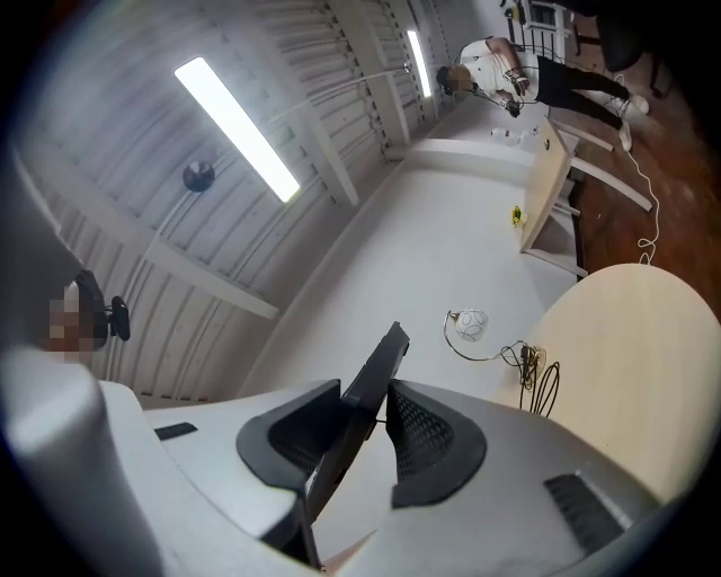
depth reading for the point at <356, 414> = 2.9 inches
